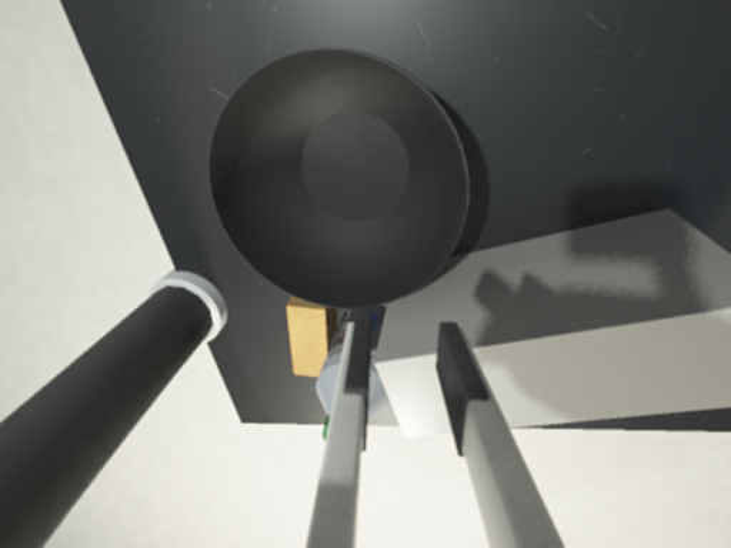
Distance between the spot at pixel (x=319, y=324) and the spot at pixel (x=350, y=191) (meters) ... 0.134
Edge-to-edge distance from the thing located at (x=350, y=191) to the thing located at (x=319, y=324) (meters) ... 0.032
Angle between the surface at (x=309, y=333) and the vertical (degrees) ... 90
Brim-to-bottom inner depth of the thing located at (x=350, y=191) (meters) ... 0.082
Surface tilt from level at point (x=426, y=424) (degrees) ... 0
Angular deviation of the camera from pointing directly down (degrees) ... 31
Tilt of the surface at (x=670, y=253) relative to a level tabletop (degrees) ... 90
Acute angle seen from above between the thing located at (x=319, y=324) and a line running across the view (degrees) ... 90
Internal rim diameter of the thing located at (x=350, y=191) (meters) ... 0.196
